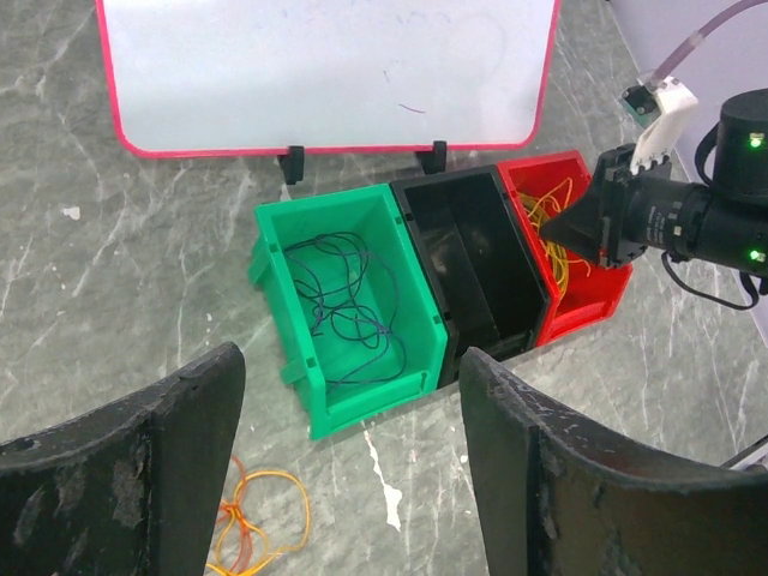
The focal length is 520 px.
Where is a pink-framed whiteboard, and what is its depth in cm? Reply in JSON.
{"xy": [244, 77], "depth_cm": 43.5}
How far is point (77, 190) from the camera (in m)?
0.418
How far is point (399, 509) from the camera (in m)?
0.446
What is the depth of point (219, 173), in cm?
46.9
